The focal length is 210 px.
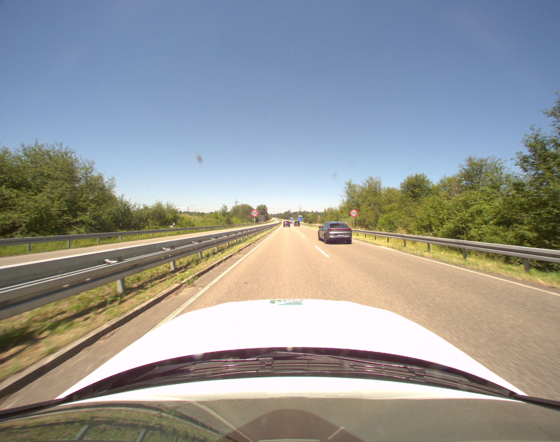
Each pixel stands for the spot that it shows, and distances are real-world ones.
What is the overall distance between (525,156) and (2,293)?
48.6ft

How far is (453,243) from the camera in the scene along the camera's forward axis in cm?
838

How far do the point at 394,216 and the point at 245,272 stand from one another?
17796 millimetres

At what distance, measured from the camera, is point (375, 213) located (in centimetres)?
2371

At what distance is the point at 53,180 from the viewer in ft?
59.3

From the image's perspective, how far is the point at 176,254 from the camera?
603cm

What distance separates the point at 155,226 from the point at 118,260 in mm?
32633

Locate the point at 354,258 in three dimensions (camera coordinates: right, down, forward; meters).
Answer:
(2.83, 1.53, 8.44)

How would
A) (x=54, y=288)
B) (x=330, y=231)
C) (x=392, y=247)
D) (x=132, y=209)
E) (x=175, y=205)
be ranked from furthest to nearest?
(x=175, y=205) → (x=132, y=209) → (x=330, y=231) → (x=392, y=247) → (x=54, y=288)

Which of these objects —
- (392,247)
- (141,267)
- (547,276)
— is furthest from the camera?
(392,247)

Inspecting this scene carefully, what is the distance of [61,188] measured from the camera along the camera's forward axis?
55.1 ft

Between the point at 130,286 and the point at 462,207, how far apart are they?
14.1m

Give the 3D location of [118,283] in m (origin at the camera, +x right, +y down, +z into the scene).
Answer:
(-3.73, 1.42, 4.73)

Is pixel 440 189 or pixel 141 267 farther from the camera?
pixel 440 189

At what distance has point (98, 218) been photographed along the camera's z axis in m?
19.5

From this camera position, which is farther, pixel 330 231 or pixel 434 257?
pixel 330 231

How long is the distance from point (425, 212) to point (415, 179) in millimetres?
5184

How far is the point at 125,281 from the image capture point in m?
4.88

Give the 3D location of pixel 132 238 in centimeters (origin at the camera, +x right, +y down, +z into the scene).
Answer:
(-1495, 186, 2069)

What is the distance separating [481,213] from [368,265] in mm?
8003

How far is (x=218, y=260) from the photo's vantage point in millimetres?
7776

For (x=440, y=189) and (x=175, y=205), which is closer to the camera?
(x=440, y=189)

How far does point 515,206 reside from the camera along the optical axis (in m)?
8.70
